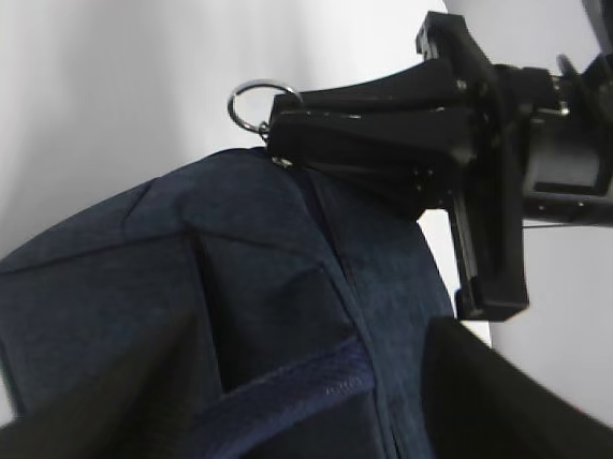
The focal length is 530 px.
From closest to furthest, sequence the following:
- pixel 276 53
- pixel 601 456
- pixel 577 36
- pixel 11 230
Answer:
pixel 601 456
pixel 11 230
pixel 276 53
pixel 577 36

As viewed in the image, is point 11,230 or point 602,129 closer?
point 602,129

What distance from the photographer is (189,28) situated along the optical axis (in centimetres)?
37.8

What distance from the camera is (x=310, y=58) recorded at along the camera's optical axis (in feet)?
1.591

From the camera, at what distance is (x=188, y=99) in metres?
0.371

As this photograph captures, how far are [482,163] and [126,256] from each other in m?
0.148

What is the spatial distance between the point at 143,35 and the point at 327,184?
0.663 ft

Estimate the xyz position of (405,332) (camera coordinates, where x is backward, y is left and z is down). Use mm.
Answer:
(-214, -40, 42)

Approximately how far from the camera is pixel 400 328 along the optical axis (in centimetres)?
21.4

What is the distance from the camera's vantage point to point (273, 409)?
157 mm

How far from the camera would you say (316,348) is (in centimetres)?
18.4

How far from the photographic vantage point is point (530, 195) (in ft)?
0.665

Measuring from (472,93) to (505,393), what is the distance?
15.5 cm

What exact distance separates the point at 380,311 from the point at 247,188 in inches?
2.85

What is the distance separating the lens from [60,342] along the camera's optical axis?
239 mm

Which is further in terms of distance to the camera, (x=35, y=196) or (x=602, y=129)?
(x=35, y=196)

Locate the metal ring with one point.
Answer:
(251,102)

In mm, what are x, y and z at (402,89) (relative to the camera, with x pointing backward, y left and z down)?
(-208, -38, -55)
